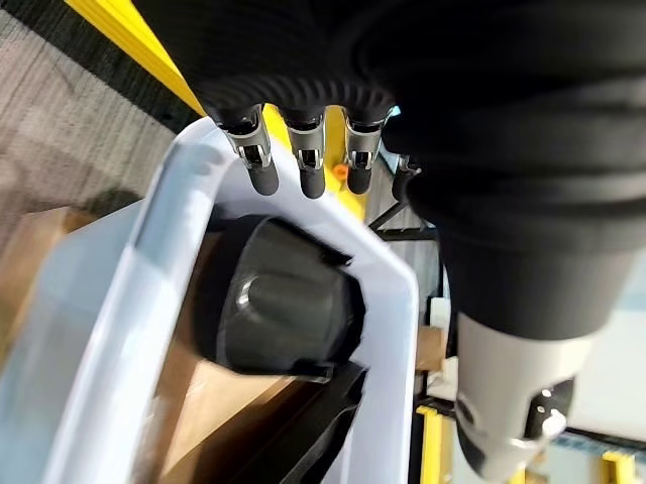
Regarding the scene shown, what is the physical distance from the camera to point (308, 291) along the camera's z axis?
0.359m

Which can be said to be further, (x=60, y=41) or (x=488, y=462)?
(x=60, y=41)

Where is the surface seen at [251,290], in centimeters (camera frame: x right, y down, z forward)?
(-6.9, 2.7, 28.0)

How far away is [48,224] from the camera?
39.8 centimetres

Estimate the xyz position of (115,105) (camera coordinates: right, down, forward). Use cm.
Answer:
(-43.1, -31.3, 63.8)

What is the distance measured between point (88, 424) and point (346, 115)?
0.164 metres

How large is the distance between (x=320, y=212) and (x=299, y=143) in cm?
14.9

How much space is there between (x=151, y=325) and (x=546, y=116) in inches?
6.12

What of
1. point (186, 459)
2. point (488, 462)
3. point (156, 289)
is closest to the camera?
point (488, 462)

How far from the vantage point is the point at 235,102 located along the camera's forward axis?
0.287 ft

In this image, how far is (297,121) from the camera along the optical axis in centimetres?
12.3

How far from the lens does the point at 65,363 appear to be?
0.789ft

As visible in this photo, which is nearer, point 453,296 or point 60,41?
point 453,296

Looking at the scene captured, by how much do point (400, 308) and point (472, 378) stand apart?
413mm

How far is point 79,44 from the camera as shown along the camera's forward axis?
593 mm

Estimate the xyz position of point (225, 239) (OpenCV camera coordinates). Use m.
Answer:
(-0.078, -0.016, 0.236)

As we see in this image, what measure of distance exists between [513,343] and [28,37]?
0.825m

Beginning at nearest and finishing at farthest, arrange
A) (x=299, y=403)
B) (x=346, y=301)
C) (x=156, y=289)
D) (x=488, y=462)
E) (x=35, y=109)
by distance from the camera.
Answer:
(x=488, y=462) → (x=156, y=289) → (x=299, y=403) → (x=346, y=301) → (x=35, y=109)

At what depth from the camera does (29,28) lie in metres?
0.530

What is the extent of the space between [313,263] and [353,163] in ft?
0.697

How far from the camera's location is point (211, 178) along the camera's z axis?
0.546ft

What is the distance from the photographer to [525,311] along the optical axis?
62 millimetres

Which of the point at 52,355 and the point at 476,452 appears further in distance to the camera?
the point at 52,355
